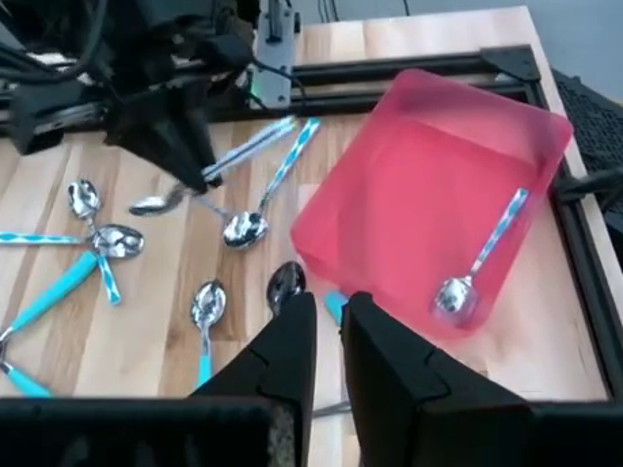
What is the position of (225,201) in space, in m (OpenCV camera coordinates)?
(-0.101, -0.037, 0.513)

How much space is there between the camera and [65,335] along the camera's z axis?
0.447 m

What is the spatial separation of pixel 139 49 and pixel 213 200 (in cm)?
25.2

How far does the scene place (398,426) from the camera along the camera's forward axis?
6.8 cm

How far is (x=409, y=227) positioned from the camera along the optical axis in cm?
47.8

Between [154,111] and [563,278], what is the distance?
399mm

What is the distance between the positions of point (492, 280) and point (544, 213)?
105mm

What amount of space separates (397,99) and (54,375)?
0.478 m

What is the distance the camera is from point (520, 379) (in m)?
0.397

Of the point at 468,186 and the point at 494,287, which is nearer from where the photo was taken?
the point at 494,287

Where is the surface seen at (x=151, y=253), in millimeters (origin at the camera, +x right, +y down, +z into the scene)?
(-182, 22, 488)

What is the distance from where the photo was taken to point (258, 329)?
436 mm

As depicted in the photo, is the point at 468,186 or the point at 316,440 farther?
the point at 468,186

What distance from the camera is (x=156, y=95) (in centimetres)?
28.1

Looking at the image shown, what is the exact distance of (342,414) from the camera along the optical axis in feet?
1.289

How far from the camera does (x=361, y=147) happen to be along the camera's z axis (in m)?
0.520

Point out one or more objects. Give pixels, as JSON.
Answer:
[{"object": "bowl", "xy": [152, 204]}]

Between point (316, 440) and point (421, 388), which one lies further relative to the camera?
point (316, 440)
